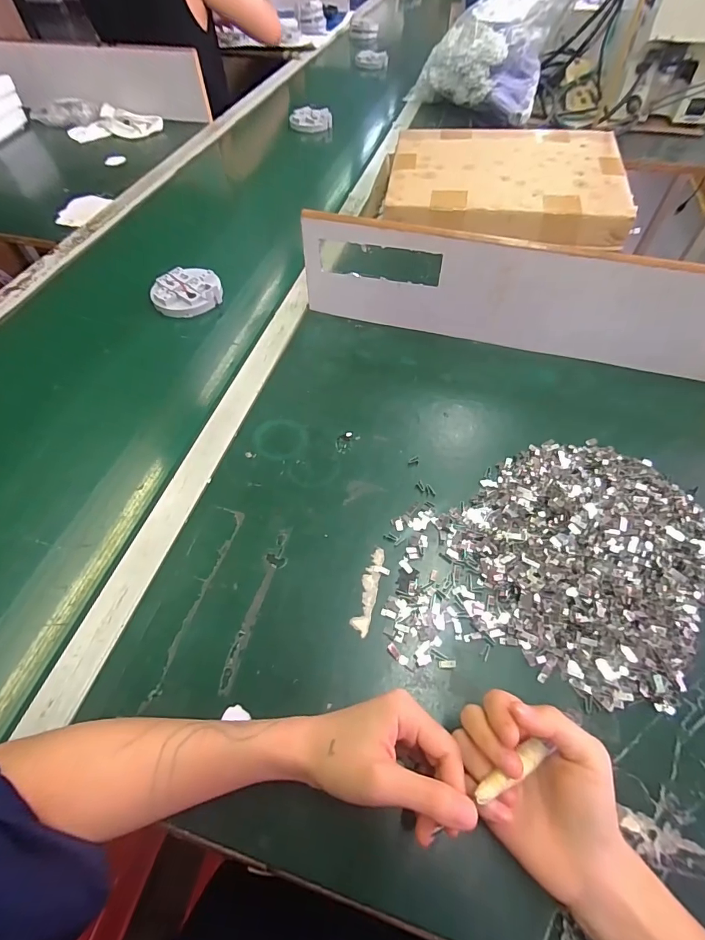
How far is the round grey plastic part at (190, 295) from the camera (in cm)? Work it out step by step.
Endpoints: (149, 292), (223, 292)
Actual size ≈ 11.3 cm
Apparent size = 223 - 149 = 74 px
Focal length ≈ 410 px
Depth = focal length × actual size / apparent size = 410 × 11.3 / 74 = 62.6 cm
